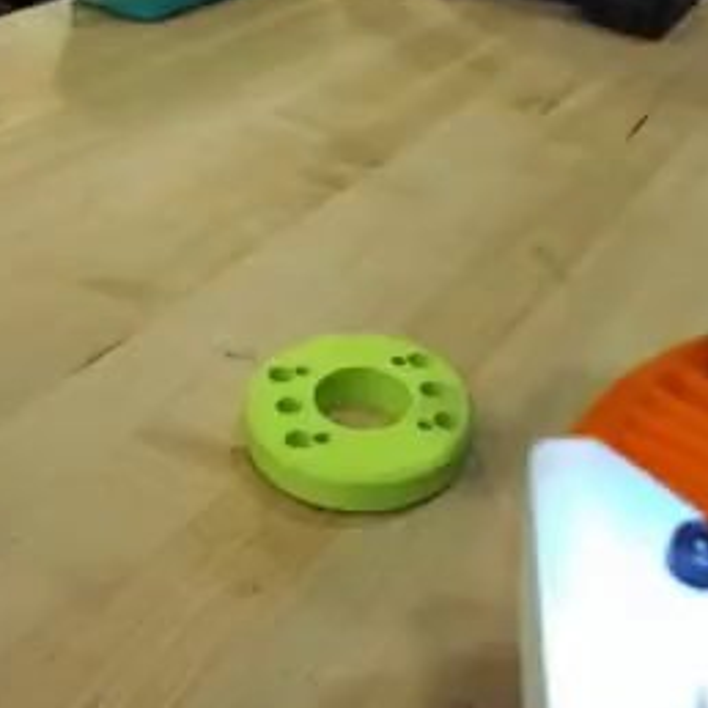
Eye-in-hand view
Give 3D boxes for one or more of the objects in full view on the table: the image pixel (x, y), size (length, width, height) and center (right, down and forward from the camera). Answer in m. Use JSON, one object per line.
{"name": "lime green plastic disc", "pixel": [358, 423], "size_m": [0.084, 0.078, 0.022], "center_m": [0.003, 0.030, 0.395]}

